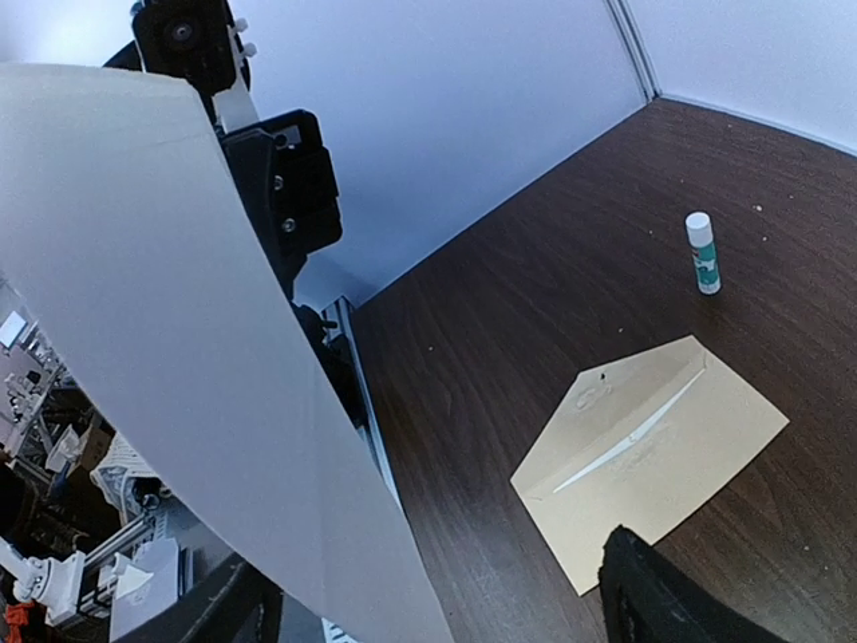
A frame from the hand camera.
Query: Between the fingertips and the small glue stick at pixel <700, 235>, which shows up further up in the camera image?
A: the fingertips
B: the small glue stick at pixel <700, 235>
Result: B
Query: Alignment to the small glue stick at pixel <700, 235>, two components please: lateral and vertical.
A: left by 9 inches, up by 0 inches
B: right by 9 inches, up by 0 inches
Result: B
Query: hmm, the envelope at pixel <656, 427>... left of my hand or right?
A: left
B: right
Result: B
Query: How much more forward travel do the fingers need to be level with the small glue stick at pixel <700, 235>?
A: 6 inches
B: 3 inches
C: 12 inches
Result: C
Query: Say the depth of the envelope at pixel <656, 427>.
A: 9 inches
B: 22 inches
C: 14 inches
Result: C
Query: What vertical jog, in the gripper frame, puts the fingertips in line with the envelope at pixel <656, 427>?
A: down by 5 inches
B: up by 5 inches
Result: A
